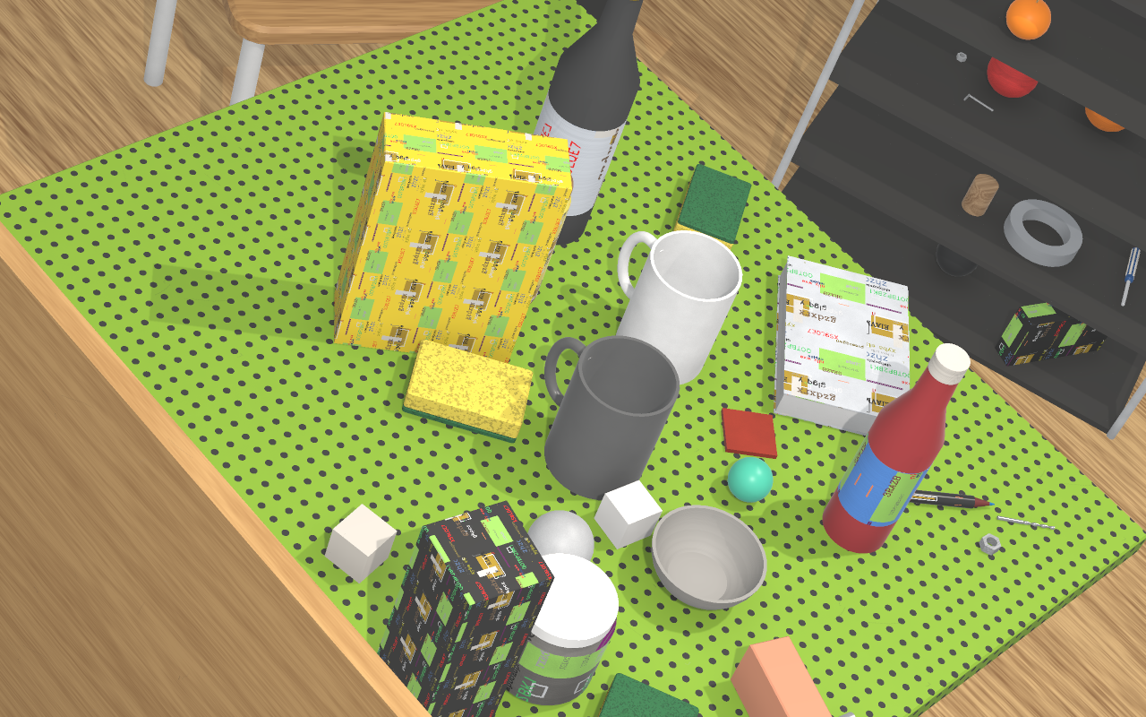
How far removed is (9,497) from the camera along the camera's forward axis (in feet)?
6.144

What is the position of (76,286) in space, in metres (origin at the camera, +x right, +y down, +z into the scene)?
(-0.428, -0.062, 1.959)

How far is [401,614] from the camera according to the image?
1688 millimetres

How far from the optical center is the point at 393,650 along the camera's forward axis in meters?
1.715

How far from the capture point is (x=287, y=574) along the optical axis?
1.591 metres

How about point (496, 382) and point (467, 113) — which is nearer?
point (496, 382)

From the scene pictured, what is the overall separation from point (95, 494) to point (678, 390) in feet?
1.600

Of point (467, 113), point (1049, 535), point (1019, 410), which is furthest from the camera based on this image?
point (1019, 410)

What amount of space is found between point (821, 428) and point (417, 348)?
1.245 feet

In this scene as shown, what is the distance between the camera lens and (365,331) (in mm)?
1983

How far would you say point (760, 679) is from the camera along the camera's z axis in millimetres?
1821

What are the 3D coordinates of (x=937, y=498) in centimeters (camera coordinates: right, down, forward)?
(32.8, 12.6, 204.7)

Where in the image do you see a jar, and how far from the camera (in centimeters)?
(567, 633), 173.5 centimeters

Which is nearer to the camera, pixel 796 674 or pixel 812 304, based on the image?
pixel 796 674

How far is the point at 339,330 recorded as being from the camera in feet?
6.497

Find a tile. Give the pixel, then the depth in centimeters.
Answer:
(748, 433), 204.7 centimeters

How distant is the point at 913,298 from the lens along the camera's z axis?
3463mm

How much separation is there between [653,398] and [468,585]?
0.405 metres

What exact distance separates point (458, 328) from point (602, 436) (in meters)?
0.180
